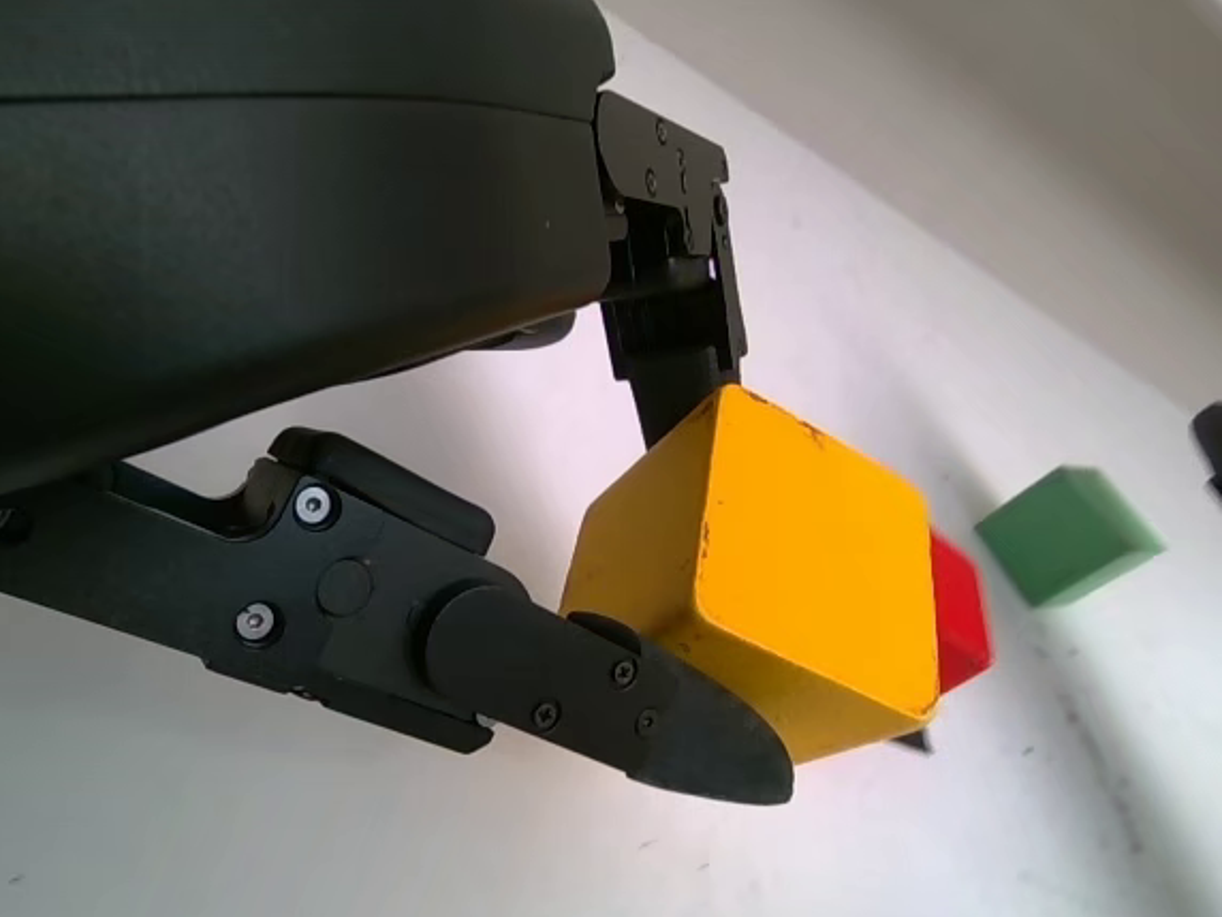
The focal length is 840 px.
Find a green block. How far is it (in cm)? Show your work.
Pixel: (1067, 535)
Edges: (1012, 578), (1122, 500)
Size in the image = √((1122 − 1012)² + (578 − 500)²) = 135 px
Physical size ≈ 5.6 cm
Depth = focal length × physical size ÷ size in the image = 840 × 5.6 ÷ 135 = 34.8 cm
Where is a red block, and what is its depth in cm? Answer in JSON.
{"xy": [962, 631], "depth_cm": 21.5}
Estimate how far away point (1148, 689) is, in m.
0.39
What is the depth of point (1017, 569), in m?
0.38
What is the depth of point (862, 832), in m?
0.22
